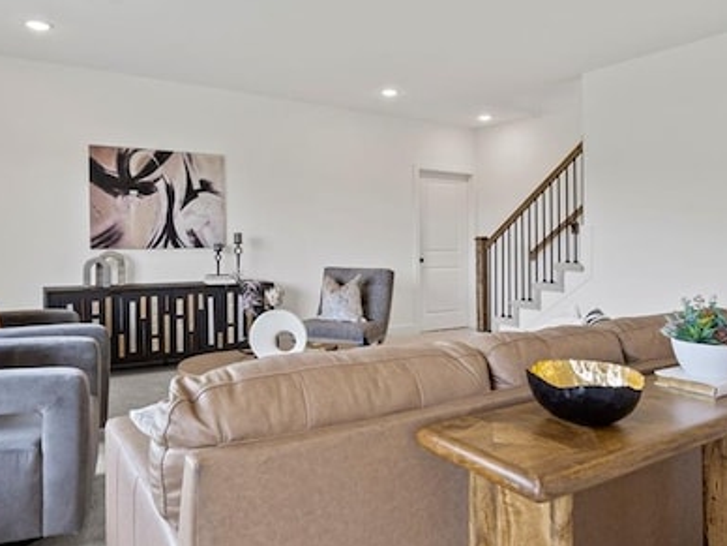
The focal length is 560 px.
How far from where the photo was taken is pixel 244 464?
42.2 inches

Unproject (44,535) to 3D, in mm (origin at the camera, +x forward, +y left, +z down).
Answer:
(1985, 1086, 885)

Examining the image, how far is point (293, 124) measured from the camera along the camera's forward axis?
5619 mm

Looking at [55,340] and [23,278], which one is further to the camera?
[23,278]

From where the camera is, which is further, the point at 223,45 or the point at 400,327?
the point at 400,327

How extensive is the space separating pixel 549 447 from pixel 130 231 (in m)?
4.43

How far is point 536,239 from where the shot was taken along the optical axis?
5.99 metres

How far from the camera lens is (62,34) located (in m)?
3.72

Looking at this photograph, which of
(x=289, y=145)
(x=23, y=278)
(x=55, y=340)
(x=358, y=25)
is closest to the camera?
(x=55, y=340)

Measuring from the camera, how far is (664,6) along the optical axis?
129 inches

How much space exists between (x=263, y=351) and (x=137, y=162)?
2952 mm

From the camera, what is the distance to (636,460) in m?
1.14

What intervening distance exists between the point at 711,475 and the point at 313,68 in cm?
385

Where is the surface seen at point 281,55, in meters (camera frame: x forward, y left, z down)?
(4.18, 0.62, -1.66)

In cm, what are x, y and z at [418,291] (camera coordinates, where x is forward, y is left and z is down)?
(665, -65, 21)

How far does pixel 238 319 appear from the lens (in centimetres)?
503

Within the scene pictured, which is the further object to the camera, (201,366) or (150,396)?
(150,396)

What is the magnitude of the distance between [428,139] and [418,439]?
573cm

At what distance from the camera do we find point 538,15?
3.42 metres

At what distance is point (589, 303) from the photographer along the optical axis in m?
4.75

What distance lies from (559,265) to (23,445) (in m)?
4.22

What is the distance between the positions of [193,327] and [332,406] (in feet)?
12.6

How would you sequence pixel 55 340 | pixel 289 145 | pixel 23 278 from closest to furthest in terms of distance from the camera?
pixel 55 340 < pixel 23 278 < pixel 289 145
